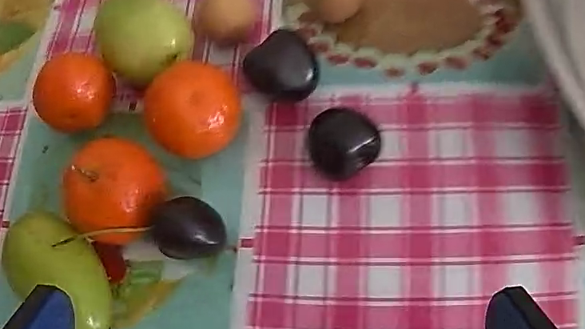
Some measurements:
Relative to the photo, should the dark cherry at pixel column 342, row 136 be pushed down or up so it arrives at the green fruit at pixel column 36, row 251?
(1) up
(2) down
2
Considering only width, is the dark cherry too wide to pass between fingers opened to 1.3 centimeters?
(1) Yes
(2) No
1
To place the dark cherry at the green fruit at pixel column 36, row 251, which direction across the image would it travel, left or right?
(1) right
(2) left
2
